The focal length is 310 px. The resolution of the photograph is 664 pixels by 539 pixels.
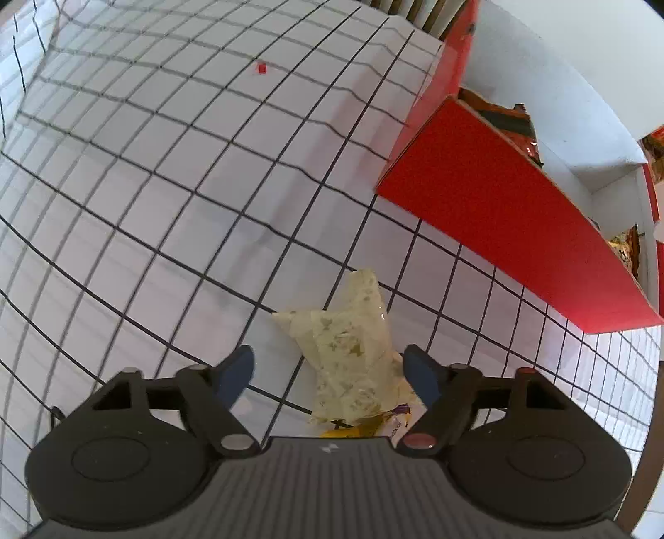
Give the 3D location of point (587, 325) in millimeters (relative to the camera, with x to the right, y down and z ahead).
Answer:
(259, 49, 230)

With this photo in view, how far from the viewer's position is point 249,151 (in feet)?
0.670

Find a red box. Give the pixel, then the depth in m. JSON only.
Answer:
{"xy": [498, 207], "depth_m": 0.161}

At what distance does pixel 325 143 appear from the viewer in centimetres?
21.8

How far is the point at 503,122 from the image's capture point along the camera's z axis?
0.205 metres

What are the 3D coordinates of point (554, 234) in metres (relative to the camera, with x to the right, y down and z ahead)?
(0.136, -0.026, 0.150)

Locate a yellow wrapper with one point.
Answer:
(353, 431)

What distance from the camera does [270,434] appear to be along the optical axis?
0.556ft

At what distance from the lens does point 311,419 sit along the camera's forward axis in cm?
17.6

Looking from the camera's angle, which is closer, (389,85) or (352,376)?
(352,376)

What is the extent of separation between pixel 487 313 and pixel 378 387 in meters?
0.125

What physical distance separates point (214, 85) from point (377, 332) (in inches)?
9.04

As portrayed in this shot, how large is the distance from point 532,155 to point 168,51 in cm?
34.4

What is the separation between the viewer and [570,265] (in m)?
0.167

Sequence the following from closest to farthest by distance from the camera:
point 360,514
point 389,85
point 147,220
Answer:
point 360,514 < point 147,220 < point 389,85

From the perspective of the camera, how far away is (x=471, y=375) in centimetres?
8.9

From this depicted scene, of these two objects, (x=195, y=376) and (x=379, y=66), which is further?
(x=379, y=66)

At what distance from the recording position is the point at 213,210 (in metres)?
0.190

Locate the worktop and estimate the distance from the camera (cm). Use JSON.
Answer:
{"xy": [166, 207], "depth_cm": 18.4}
